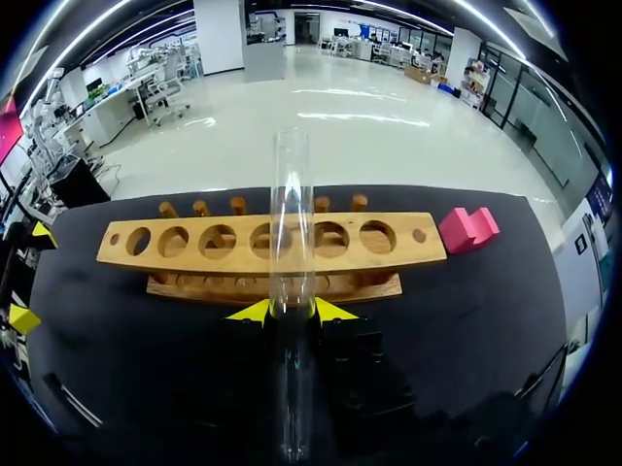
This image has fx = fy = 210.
The depth at the point at 140,154 is 1.6 metres.
Checking the point at 355,310 against the point at 204,82, the one with less depth is the point at 355,310.
In the real scene, the point at 225,154 and the point at 458,145 are separated by 2.8 metres, point to point.
The distance of the point at 204,82 from the point at 140,154 is about 2.6 metres.
From the lens, the point at 458,145 is about 2.0 metres away.
